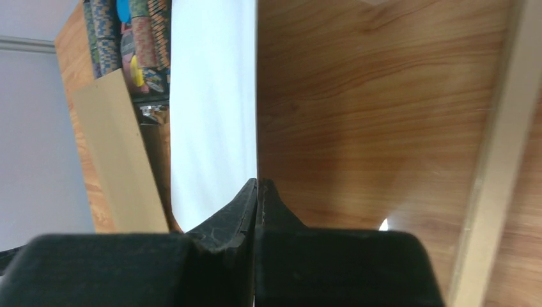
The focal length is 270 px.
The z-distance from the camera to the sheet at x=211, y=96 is 25.4 cm.
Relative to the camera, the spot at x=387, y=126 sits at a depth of 22.3 cm.
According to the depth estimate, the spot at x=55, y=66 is 85.9 cm from the camera.
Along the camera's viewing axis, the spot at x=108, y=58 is 47.4 cm out.
